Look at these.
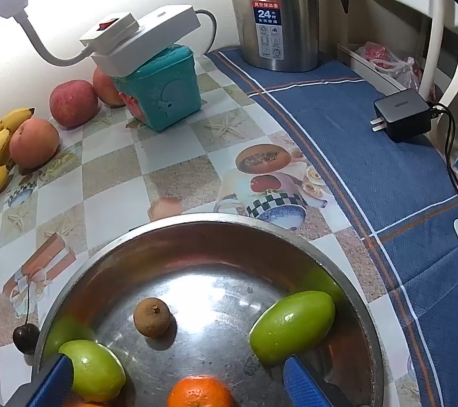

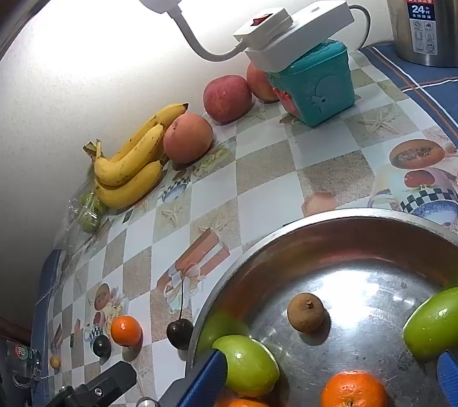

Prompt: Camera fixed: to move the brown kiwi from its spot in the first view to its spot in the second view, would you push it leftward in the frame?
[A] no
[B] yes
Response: A

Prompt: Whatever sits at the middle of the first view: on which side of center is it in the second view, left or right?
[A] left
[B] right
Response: B

